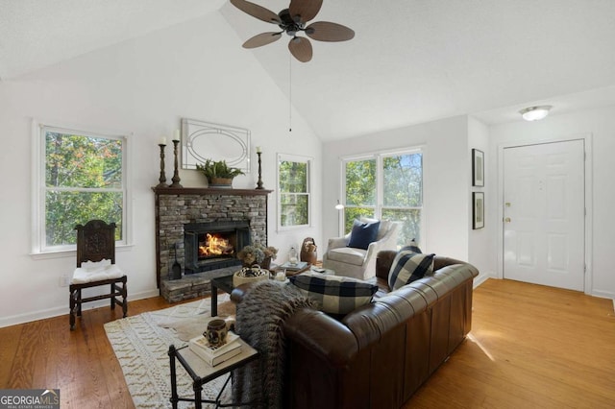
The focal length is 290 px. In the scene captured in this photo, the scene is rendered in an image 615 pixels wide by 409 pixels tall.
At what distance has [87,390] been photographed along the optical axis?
1962mm

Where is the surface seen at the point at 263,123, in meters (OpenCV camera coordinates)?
(-0.76, -1.41, 4.95)

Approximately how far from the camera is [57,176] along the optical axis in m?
3.23

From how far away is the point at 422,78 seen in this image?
3.75m

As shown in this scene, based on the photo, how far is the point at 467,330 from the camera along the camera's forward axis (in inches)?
103

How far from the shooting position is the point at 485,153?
4.61 m

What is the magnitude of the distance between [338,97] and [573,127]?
3294 millimetres

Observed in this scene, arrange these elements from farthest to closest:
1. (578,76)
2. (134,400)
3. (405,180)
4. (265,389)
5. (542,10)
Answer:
(405,180), (578,76), (542,10), (134,400), (265,389)

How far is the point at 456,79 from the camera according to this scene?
3.58 m

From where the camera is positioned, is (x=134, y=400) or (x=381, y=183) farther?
(x=381, y=183)

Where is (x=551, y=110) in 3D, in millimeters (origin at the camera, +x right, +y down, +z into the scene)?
(3323, -1278, 3896)

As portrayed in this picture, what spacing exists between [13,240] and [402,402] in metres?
3.89

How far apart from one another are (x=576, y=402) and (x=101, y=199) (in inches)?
188

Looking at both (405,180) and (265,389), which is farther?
(405,180)

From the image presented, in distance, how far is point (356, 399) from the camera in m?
1.30

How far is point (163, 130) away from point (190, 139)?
0.36m

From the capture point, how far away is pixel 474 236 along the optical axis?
422 centimetres

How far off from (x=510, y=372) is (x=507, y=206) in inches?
124

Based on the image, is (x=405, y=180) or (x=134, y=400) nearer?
(x=134, y=400)

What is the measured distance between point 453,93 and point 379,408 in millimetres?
3793

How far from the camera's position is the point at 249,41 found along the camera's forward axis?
2.64 m

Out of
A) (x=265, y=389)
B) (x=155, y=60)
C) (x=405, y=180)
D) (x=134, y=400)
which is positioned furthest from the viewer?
(x=405, y=180)

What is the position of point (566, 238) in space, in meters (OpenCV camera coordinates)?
(3.64, 0.48, 4.02)
